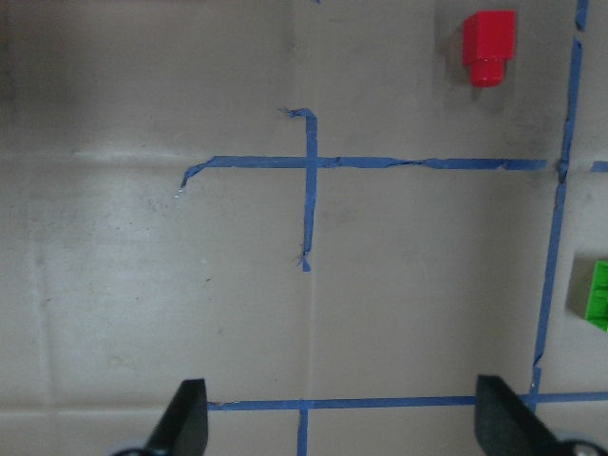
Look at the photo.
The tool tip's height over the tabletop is 25.7cm.
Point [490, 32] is 3.1cm above the tabletop.
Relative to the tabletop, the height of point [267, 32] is 0.0cm.
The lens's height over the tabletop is 40.2cm.
